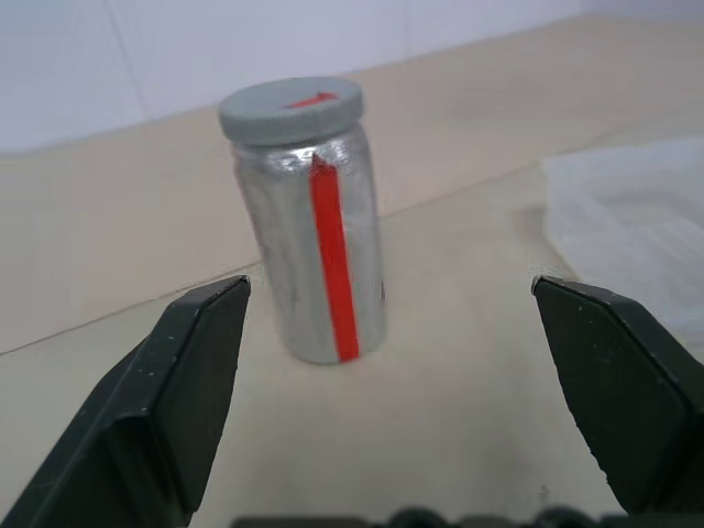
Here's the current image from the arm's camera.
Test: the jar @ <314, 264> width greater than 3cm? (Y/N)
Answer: Y.
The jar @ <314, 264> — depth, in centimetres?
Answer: 16.9
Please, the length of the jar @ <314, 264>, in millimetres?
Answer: 123
